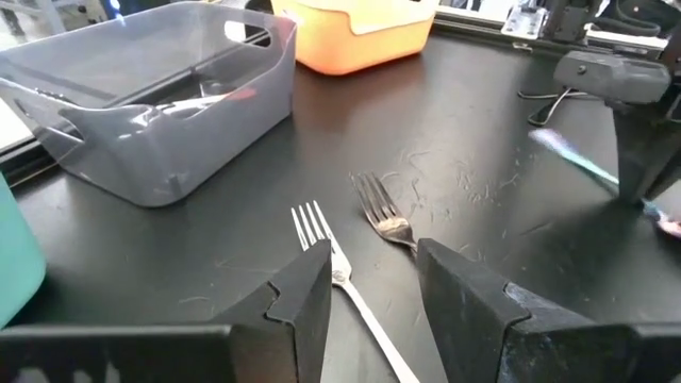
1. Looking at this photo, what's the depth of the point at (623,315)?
The point at (623,315) appears at a camera distance of 19.0 centimeters.
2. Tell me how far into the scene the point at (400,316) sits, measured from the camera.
From the viewpoint of this photo, the point at (400,316) is 18.7 centimeters away.
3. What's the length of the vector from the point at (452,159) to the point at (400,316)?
The point at (452,159) and the point at (400,316) sit about 16.0 centimeters from each other.
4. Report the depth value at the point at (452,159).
Seen from the camera, the point at (452,159) lies at a depth of 29.7 centimeters.
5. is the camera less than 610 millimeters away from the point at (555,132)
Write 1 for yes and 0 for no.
1
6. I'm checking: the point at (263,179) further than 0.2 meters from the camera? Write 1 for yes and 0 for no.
1
